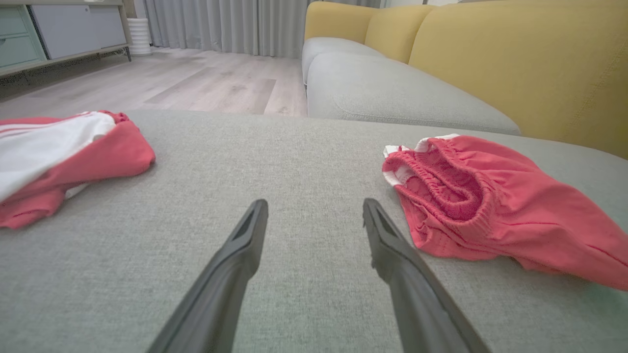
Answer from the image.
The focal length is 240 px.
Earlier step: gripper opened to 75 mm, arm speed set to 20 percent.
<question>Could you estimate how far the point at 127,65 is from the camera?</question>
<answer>About 2.14 meters</answer>
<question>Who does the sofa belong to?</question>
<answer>I can't tell from the photo.</answer>
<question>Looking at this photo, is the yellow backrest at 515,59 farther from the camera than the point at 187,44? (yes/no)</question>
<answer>No</answer>
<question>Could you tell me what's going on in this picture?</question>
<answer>A gripper is pointed across a grey sofa seat with two crumpled red and white garments on it, with a yellow sofa back, a pale wood floor, a cabinet and grey curtains beyond.</answer>
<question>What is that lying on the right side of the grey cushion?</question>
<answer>It's a bunched-up reddish-pink piece of clothing with a gathered elastic band and some white trim.</answer>
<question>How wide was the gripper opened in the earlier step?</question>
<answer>75 mm</answer>
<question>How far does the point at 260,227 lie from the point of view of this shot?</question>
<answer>About 0.09 meters</answer>
